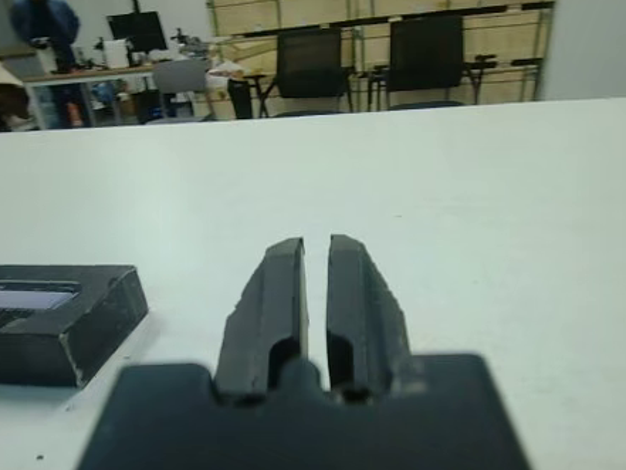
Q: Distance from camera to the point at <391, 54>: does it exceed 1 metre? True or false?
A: True
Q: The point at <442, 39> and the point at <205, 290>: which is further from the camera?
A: I think the point at <442, 39>.
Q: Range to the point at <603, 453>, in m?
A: Roughly 0.12 metres from the viewpoint.
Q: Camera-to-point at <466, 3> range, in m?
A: The camera is 2.60 metres from the point at <466, 3>.
